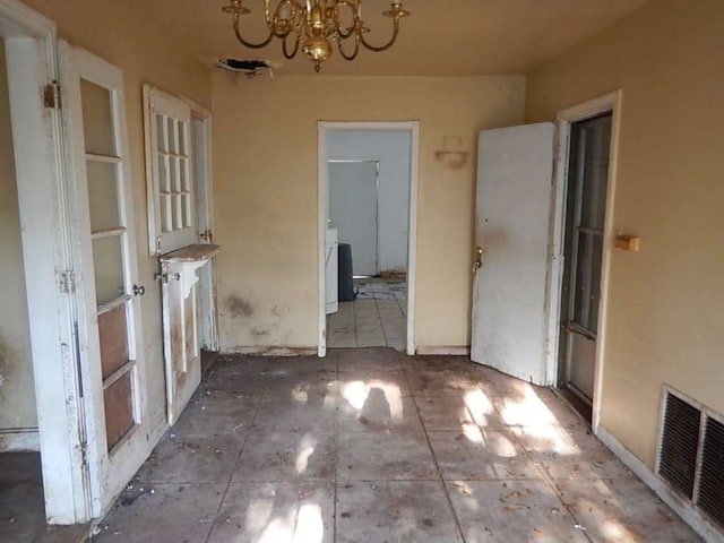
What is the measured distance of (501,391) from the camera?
383cm

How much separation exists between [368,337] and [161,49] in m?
3.08

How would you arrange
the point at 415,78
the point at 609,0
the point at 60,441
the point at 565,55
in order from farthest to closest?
the point at 415,78 > the point at 565,55 > the point at 609,0 > the point at 60,441

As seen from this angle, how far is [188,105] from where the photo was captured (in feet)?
11.8

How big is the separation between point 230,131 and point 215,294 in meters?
1.38

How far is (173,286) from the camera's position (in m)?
3.17

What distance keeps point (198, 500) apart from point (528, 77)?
152 inches

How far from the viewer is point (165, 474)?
2.70m

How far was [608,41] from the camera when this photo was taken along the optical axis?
3.03 m

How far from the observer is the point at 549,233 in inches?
149

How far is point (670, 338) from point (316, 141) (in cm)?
301

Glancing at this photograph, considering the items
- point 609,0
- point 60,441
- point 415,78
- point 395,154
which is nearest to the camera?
point 60,441

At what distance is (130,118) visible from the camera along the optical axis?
267 centimetres

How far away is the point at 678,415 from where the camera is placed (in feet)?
7.91

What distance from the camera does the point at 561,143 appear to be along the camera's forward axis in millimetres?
3639

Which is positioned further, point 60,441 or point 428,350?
point 428,350

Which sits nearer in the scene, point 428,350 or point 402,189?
point 428,350

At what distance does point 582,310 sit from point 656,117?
4.95 feet

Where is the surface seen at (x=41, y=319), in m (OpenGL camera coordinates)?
(-1.26, -0.19, -2.08)

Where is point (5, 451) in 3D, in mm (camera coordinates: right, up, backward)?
(-1892, -956, -2814)

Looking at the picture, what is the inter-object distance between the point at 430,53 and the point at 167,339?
8.40ft

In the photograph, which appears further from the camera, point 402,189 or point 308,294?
point 402,189

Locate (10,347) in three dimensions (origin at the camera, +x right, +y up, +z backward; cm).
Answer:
(-184, -40, -278)
